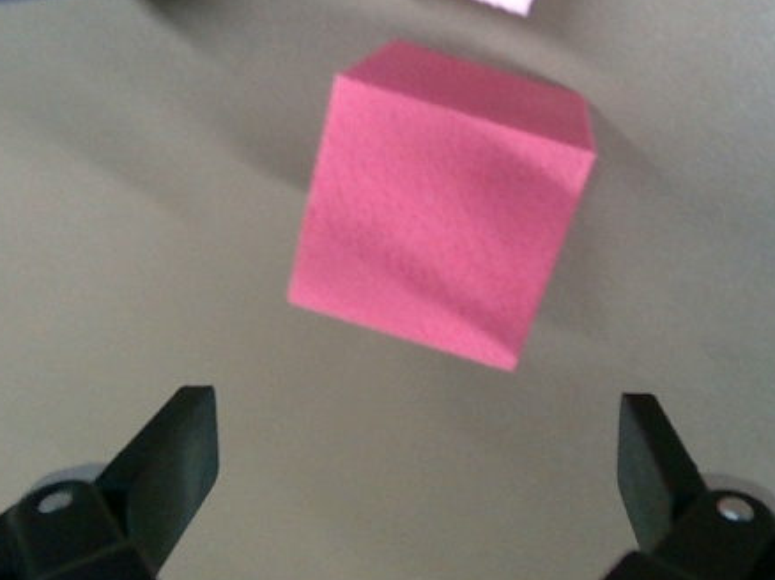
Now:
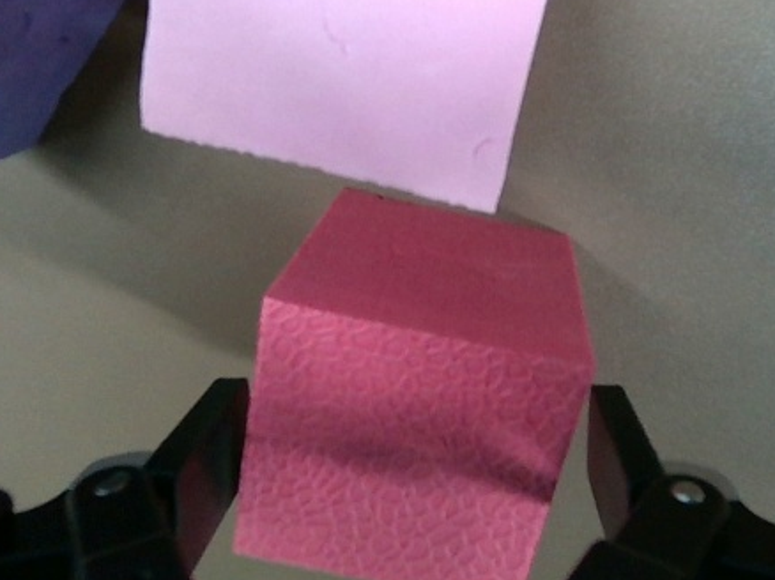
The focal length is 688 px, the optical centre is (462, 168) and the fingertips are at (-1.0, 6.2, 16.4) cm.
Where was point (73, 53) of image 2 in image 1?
out of view
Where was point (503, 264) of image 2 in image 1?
[526, 95]
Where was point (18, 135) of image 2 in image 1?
out of view
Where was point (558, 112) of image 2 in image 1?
out of view
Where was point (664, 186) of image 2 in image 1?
[669, 62]
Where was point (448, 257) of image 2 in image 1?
[482, 84]
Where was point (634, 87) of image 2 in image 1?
out of view
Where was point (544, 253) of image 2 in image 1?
[561, 97]
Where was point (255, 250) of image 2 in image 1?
[316, 92]
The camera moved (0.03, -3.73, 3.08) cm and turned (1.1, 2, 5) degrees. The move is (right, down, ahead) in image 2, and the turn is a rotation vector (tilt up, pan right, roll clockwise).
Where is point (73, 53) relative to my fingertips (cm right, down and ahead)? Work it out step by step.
Match in image 1: out of view, so can't triangulate
Depth ≈ 16.0 cm
Right of the camera = (x - centre x) · depth / focal length = (73 - 462) · 16.0 / 688 = -9.0 cm
Down from the camera = (y - centre y) · depth / focal length = (53 - 168) · 16.0 / 688 = -2.7 cm
Offset = (right, down, depth) - fingertips = (-9.0, -2.7, 16.0) - (-1.0, 6.2, 16.4) = (-8.0, -8.9, -0.4) cm
Between the fingers? no
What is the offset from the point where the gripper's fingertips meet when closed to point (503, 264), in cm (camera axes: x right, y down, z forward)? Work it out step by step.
Match in image 1: (526, 95)
Lens distortion: small
Corrected for the turn = (526, 95) rotated by (-1.1, -2, -5) degrees = (496, 104)
Shift in y = 104 - 264 = -160 px
Pixels from centre = 104 - 168 = -64 px
Depth = (focal length · move down - pixels from centre · move ahead) / shift = (688 · (-3.73) - (-64) · 3.08) / (-160) = (-2566.24 - (-197.12)) / (-160) = -2369.12 / (-160) = 14.8 cm
Right of the camera = (x - centre x) · depth / focal length = (503 - 462) · 14.8 / 688 = 0.9 cm
Down from the camera = (y - centre y) · depth / focal length = (264 - 168) · 14.8 / 688 = 2.1 cm
Offset = (right, down, depth) - fingertips = (0.9, 2.1, 14.8) - (-1.0, 6.2, 16.4) = (1.9, -4.1, -1.6) cm
Between the fingers? no
